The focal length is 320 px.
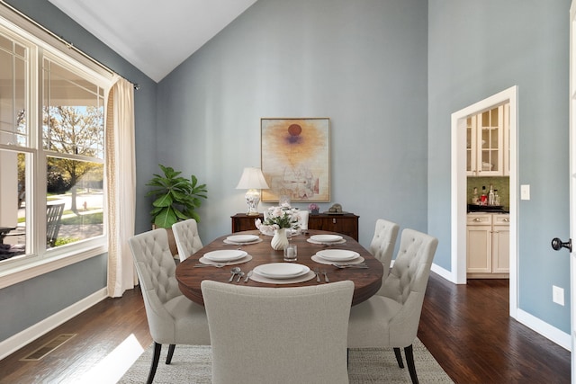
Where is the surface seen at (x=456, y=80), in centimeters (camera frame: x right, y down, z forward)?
(203, -135, 386)

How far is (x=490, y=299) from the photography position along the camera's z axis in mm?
3295

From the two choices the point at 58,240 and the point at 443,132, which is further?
the point at 443,132

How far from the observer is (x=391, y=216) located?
15.1 feet

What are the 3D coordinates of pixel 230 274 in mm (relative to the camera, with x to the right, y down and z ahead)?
(-290, 420, 1621)

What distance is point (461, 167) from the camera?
387cm

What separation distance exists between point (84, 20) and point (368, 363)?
147 inches

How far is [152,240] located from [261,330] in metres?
1.28

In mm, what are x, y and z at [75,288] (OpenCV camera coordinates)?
(-1966, 889, 2953)

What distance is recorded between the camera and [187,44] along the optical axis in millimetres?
4316

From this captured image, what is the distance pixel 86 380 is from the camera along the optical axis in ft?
6.36

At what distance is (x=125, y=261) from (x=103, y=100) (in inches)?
70.3

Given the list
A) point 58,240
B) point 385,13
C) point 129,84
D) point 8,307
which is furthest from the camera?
point 385,13

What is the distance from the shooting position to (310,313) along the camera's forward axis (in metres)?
0.98

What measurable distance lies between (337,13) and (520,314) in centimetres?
425

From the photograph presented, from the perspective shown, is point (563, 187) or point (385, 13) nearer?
point (563, 187)

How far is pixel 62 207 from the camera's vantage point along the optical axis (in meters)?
2.97

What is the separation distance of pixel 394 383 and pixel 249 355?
50.7 inches

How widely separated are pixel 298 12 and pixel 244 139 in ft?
6.49

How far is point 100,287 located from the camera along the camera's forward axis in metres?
3.34

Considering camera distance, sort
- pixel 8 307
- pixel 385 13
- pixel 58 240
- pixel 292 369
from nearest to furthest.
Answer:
1. pixel 292 369
2. pixel 8 307
3. pixel 58 240
4. pixel 385 13

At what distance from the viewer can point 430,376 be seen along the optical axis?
1967 mm

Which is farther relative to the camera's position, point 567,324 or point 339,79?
point 339,79
